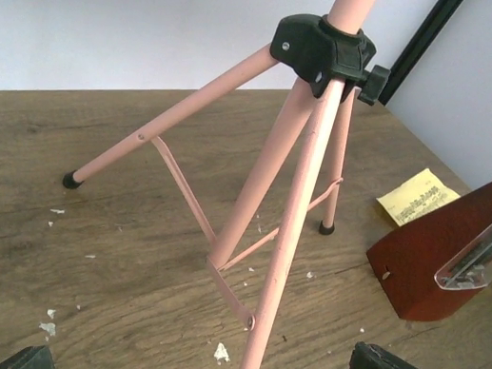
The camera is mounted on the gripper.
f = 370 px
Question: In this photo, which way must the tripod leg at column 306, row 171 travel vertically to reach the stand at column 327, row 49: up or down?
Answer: Up

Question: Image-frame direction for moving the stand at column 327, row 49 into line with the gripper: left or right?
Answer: Left

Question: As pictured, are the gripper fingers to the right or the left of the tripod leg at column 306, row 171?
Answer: Left

